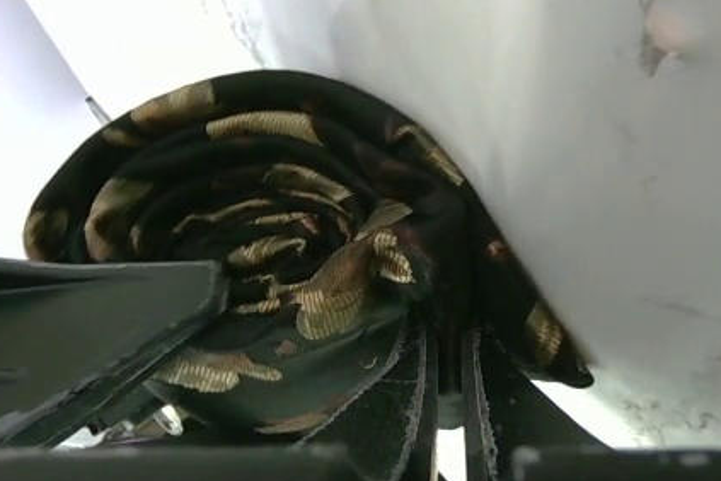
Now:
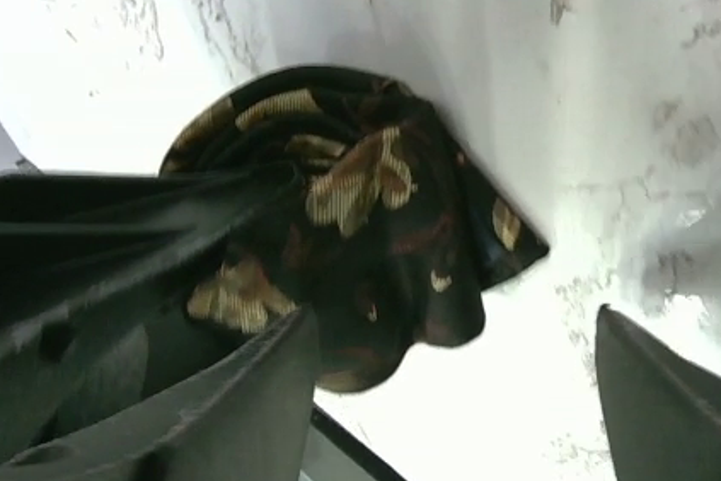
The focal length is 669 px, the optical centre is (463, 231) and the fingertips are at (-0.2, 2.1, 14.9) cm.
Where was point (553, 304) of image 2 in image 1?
[621, 414]
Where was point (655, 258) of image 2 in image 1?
out of view
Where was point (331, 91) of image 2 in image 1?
[338, 126]
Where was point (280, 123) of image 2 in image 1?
[263, 145]
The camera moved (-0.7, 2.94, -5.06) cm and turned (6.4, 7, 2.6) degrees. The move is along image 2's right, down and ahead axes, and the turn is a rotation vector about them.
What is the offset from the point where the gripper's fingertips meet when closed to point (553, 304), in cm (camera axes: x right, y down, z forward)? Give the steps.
Match in image 1: (621, 414)
Lens distortion: small
With the camera's turn undone = (621, 414) rotated by (-6.4, -7, -2.6) degrees = (551, 486)
Parallax in y = 486 - 304 = 182 px
Pixels from centre = 486 - 231 = 255 px
Depth = (focal length * move down - pixels from centre * move ahead) / parallax = (669 * 2.94 - 255 * (-5.06)) / 182 = (1966.86 - (-1290.3)) / 182 = 3257.16 / 182 = 17.9 cm
Right of the camera = (x - centre x) * depth / focal length = (553 - 463) * 17.9 / 669 = 2.4 cm
Down from the camera = (y - centre y) * depth / focal length = (304 - 231) * 17.9 / 669 = 2.0 cm
From the fingertips = (right, down, depth) - fingertips = (2.4, 2.0, 17.9) - (-0.2, 2.1, 14.9) = (2.6, -0.1, 3.0) cm
Is that point where the fingertips would close? no
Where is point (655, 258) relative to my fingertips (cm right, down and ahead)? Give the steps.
Match in image 1: out of view, so can't triangulate
Depth ≈ 14.2 cm
Right of the camera = (x - centre x) * depth / focal length = (655 - 463) * 14.2 / 669 = 4.1 cm
Down from the camera = (y - centre y) * depth / focal length = (258 - 231) * 14.2 / 669 = 0.6 cm
From the fingertips = (right, down, depth) - fingertips = (4.1, 0.6, 14.2) - (-0.2, 2.1, 14.9) = (4.3, -1.5, -0.7) cm
Is that point where the fingertips would close? maybe
